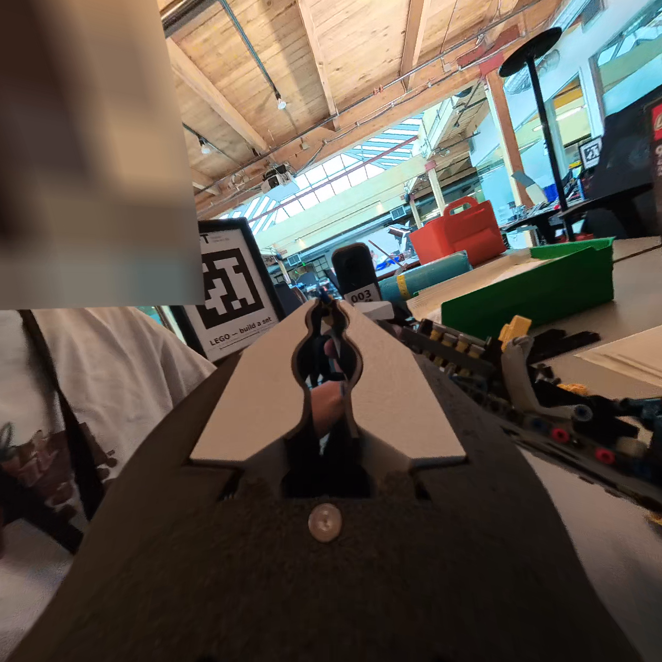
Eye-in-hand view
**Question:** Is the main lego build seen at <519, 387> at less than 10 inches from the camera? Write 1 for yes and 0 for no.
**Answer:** 1

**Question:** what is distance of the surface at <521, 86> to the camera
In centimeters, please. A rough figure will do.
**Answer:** 442

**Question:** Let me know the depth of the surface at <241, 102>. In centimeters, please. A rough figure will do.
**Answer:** 364

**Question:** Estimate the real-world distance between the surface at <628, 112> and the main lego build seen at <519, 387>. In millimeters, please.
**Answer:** 1698

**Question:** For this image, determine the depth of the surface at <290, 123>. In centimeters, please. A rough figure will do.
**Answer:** 446

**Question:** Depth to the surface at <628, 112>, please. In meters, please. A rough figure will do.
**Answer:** 1.10

